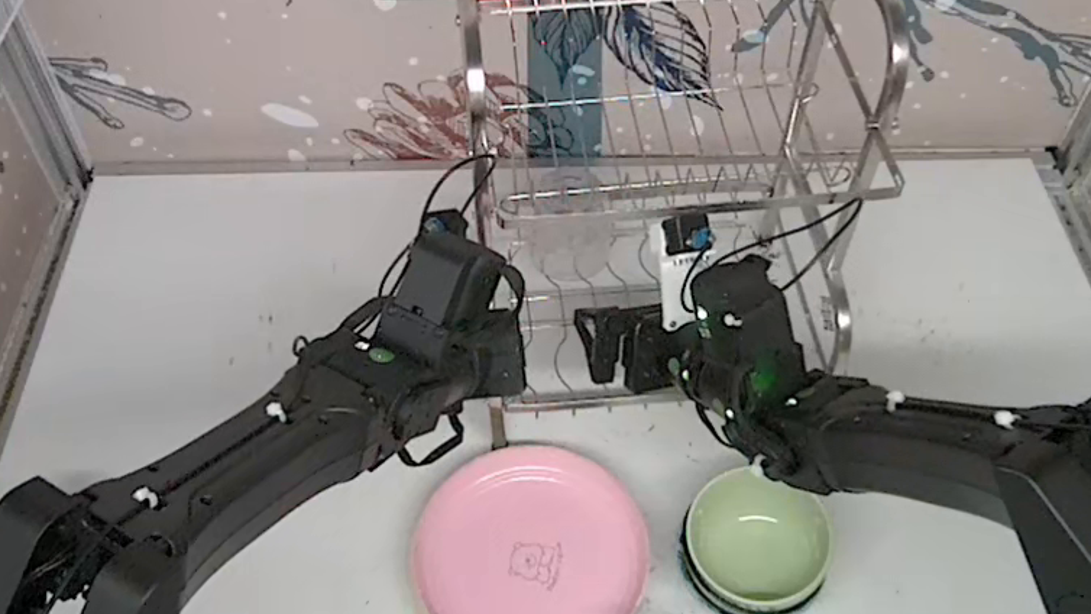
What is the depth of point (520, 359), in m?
0.804
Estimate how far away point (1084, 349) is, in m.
1.068
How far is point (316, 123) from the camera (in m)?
1.242
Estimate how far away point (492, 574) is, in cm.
89.1
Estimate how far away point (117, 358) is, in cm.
107.1
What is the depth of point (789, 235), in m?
0.805
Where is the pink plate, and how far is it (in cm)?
(524, 548), 90.8 cm
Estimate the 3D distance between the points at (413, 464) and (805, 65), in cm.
52.0
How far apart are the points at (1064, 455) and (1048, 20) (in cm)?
74.0
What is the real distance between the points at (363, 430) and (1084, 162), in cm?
101.9
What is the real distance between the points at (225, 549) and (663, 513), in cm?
52.1
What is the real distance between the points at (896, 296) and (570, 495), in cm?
44.0
